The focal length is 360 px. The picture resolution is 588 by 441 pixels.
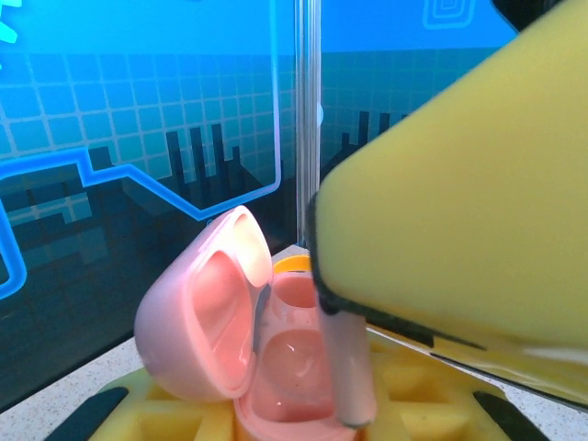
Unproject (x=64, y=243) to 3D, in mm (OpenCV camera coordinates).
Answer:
(-293, 31, 453)

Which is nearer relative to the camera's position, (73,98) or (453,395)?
(453,395)

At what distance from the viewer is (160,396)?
6.3 cm

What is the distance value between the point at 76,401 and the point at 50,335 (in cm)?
9.1

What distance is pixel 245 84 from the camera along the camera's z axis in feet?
2.051

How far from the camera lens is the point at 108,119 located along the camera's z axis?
1.517ft

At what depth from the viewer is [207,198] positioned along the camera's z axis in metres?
0.619

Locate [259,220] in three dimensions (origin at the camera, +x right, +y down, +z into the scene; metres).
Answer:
(-0.071, 0.000, 0.737)

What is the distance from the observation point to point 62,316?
0.470 m

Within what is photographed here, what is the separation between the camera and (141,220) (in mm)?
530

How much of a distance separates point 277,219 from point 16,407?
1.692 ft

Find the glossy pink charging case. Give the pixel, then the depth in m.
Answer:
(208,317), 0.061 m

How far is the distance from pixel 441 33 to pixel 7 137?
608 millimetres

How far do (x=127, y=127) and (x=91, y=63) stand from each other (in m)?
0.085

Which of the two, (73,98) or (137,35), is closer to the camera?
(73,98)

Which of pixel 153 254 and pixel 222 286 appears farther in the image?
pixel 153 254

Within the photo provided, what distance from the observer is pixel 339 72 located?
0.688 meters

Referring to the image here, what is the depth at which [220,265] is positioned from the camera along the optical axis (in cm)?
7.2
